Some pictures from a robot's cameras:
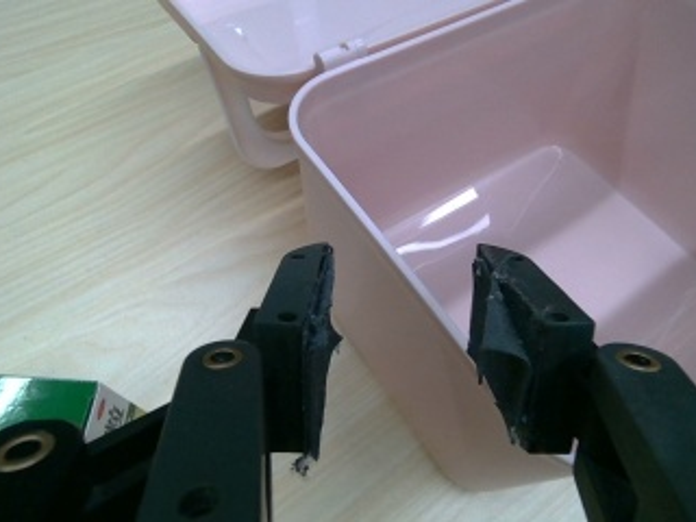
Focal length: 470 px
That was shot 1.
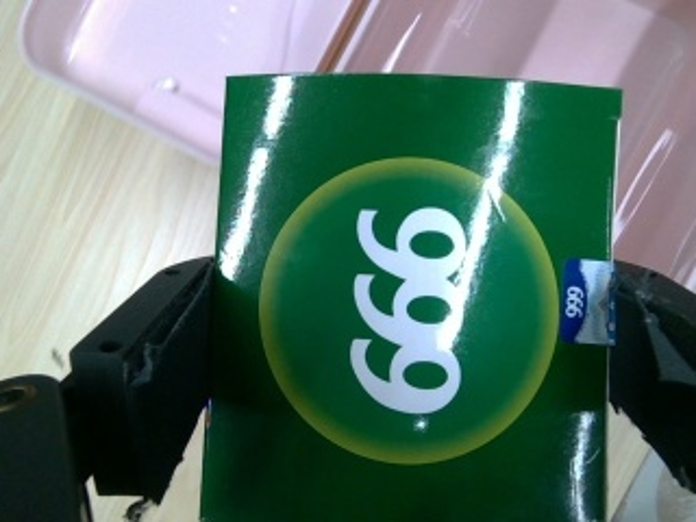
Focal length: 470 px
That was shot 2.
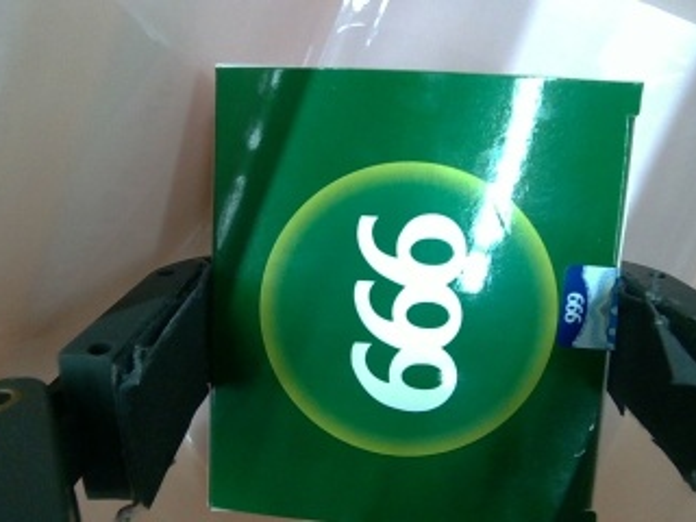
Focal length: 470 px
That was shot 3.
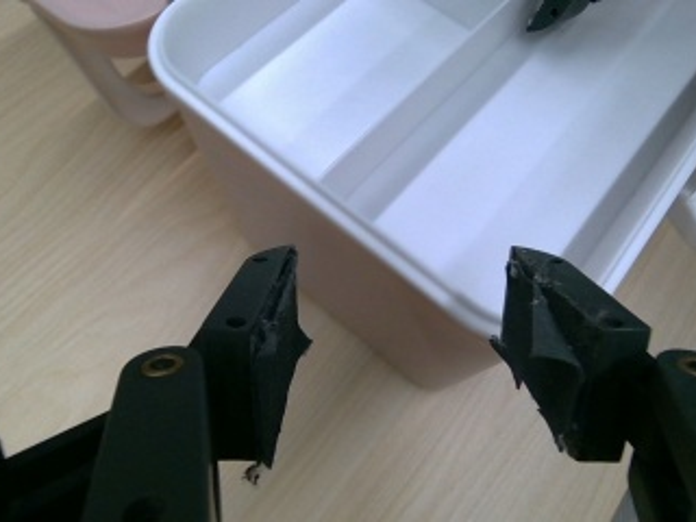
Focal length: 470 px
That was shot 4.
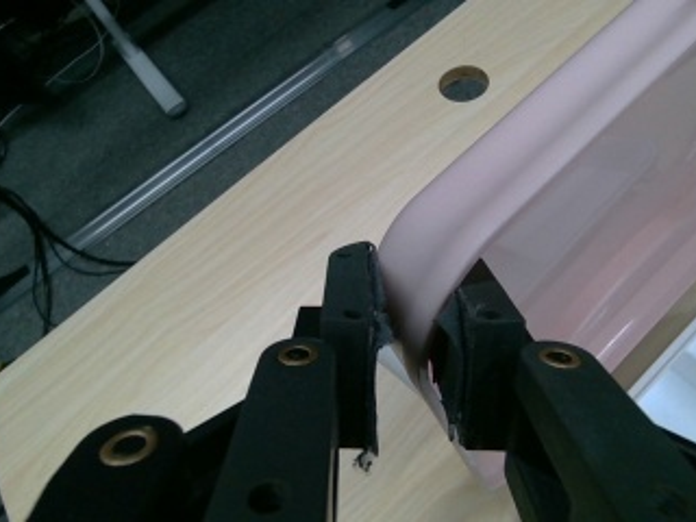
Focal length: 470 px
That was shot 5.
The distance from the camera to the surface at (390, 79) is 499 mm.
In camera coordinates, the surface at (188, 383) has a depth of 393 mm.
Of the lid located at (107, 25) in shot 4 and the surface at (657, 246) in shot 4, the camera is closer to the lid located at (107, 25) in shot 4.
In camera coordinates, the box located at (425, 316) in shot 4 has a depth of 140 mm.
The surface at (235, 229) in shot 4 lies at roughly 268 mm from the camera.
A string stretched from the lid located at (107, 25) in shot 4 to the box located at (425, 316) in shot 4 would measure 143 mm.
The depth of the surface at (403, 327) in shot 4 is 167 mm.
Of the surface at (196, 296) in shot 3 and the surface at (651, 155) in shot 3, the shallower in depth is the surface at (196, 296) in shot 3.
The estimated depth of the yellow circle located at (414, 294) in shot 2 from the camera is 76 mm.
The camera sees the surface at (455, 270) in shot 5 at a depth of 88 mm.
